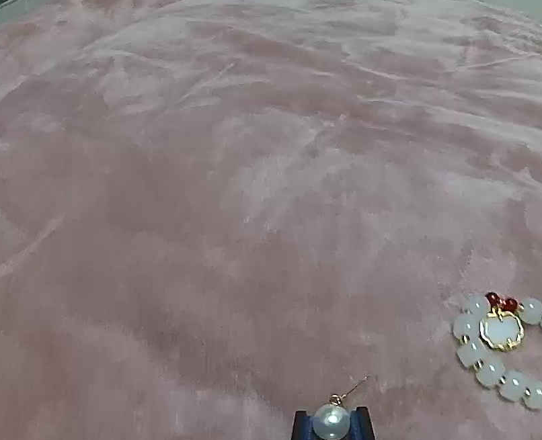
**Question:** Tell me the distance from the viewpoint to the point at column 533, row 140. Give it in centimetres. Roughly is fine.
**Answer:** 23 centimetres.

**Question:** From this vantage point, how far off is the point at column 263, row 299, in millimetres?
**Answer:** 139 millimetres.

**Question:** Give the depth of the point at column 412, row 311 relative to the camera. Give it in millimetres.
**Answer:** 136 millimetres.

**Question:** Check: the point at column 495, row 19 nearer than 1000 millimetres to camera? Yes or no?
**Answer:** Yes.

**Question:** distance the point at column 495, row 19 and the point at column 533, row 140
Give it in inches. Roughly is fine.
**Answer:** 12 inches.

